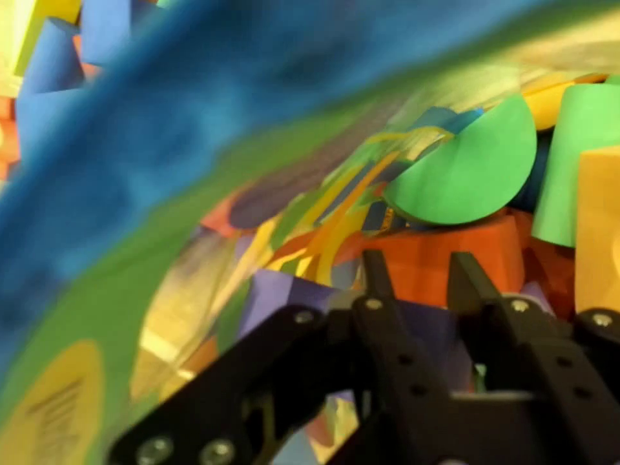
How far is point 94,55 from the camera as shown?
0.915 ft

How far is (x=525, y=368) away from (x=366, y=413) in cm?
3.6

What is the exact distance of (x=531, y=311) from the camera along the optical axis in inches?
4.73

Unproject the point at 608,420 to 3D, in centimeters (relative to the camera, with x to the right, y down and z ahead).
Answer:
(4.9, 3.1, 7.6)

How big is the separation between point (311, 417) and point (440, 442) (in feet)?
0.178

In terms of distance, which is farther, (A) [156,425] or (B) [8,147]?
(B) [8,147]

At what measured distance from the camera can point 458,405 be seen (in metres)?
0.084

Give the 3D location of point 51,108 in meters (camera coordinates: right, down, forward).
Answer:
(-0.187, -0.090, 0.355)

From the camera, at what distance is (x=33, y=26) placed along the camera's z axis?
412 millimetres

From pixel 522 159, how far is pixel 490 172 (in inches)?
0.69

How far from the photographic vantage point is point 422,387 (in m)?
0.087

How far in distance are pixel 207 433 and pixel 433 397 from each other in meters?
0.040

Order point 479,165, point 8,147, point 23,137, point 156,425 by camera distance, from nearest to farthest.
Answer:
point 156,425 < point 479,165 < point 23,137 < point 8,147

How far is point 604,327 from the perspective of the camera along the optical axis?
0.112 metres

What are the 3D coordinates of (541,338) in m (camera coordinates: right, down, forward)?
(0.051, 0.023, 0.102)

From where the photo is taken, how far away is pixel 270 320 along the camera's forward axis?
117mm

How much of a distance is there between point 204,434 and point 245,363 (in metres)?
0.020

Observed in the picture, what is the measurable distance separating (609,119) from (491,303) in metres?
0.164

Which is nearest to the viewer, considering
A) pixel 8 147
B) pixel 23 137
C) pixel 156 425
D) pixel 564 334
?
pixel 156 425

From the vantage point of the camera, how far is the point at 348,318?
125 mm

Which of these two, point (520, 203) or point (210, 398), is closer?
point (210, 398)

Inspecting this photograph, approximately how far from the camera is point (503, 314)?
122 mm

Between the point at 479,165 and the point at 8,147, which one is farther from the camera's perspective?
the point at 8,147
